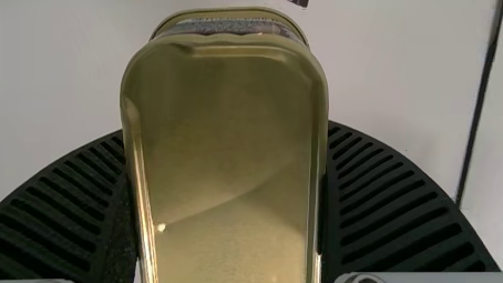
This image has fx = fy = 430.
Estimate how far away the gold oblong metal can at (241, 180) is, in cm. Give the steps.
Actual size ≈ 4.7 cm
Edges: (133, 187), (321, 175)
Size in the image = √((321 - 133)² + (187 - 175)²) = 188 px
Depth = focal length · actual size / size in the image = 430 · 4.7 / 188 = 10.8 cm
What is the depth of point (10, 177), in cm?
23.4
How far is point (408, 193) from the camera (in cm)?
9.7
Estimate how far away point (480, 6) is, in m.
0.56
